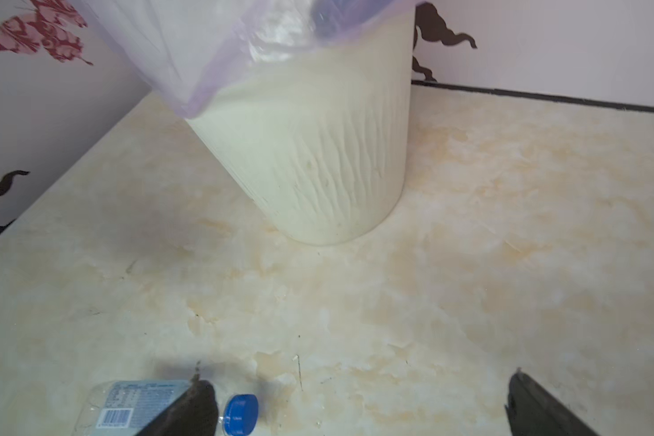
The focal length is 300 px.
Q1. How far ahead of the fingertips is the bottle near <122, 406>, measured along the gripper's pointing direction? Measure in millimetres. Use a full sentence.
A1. Measured along the approach axis, the fingertips are short of the bottle near <122, 406> by 115 mm.

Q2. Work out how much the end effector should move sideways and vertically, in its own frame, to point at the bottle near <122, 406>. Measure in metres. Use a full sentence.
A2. To center the bottle near <122, 406> on the tool axis, the gripper moves 0.217 m to the left and 0.179 m down.

